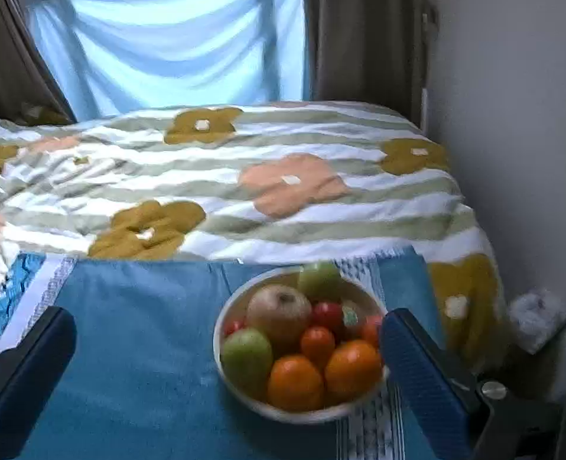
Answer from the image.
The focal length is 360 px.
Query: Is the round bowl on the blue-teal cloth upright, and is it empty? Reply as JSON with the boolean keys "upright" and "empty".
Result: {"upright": true, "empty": false}
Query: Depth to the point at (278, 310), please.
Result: 371 millimeters
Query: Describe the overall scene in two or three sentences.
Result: A pale round bowl of mixed fruit sits on a blue-teal cloth, with dark gripper fingers visible at the lower left and right edges. Behind it is a striped fabric in white and grey-green with large mustard and peach flowers. At the back there are dark curtains on either side of a bright, light-blue draped area, with a plain grey wall on the right.
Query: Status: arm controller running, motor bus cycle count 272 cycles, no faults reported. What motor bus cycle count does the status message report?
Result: 272 cycles
